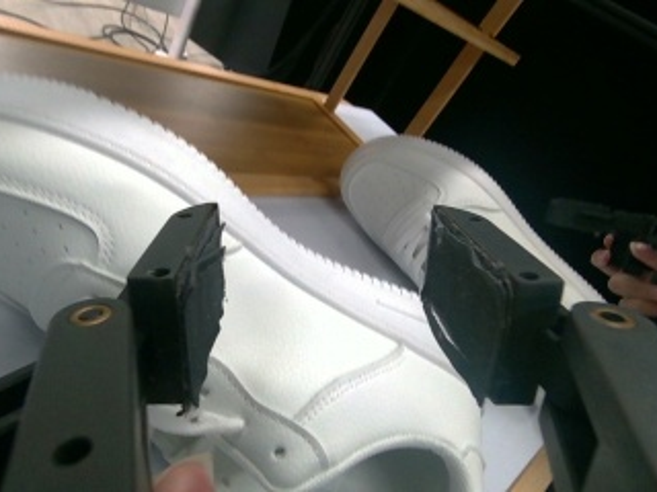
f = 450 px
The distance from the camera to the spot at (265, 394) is 14.5 cm.
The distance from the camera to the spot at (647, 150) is 105.7 cm.
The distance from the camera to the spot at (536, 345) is 8.3 cm.
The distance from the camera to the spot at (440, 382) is 18.9 cm.
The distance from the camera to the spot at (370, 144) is 40.5 cm.
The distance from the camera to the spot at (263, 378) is 14.8 cm.
